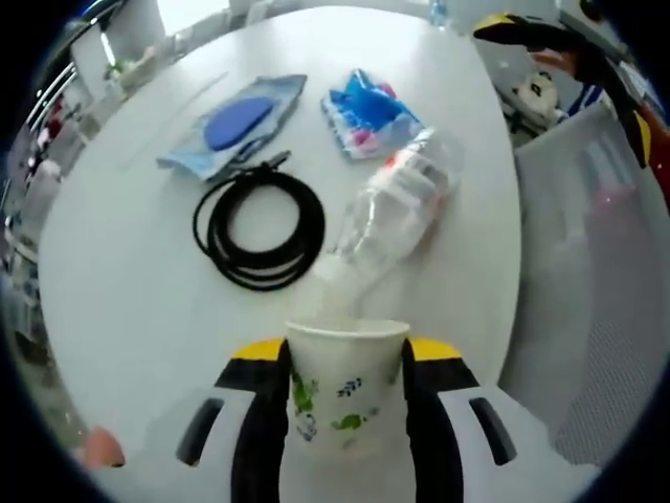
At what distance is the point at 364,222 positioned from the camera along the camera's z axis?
13.9 cm

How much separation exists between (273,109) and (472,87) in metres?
0.411

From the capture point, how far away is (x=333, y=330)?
0.089 meters

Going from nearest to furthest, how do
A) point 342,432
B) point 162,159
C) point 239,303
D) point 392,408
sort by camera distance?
point 342,432 → point 392,408 → point 239,303 → point 162,159

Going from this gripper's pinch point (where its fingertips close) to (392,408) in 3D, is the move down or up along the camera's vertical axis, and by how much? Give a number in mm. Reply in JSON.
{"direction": "down", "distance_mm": 67}

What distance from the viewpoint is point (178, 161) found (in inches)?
7.15

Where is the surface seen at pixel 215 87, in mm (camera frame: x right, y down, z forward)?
(-256, -313, 300)

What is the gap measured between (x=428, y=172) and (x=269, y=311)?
0.502ft

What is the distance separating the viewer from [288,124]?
0.777 feet

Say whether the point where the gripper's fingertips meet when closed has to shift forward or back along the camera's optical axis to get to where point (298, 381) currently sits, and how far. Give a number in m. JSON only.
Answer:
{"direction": "back", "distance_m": 0.033}

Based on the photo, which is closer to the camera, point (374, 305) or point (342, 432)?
point (342, 432)

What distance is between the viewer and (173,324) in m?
0.143

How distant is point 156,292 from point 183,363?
0.073 meters

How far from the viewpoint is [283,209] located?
188 mm

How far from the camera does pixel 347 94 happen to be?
0.787ft

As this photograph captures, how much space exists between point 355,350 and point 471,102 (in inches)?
17.02

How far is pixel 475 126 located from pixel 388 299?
292 millimetres

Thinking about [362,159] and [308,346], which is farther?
[362,159]

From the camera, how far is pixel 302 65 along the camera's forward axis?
0.321 meters

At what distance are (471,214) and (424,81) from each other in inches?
11.68

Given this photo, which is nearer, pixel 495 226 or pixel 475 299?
pixel 475 299

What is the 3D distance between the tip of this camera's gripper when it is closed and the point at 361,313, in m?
0.035

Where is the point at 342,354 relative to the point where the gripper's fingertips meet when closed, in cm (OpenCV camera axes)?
(0.2, -0.6, -4.0)

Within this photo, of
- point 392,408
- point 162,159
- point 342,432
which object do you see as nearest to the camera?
point 342,432

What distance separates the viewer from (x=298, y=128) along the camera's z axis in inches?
9.17

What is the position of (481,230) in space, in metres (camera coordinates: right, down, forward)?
(0.133, -0.015, 0.187)

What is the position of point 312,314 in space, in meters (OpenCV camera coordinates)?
(-0.023, 0.050, 0.155)
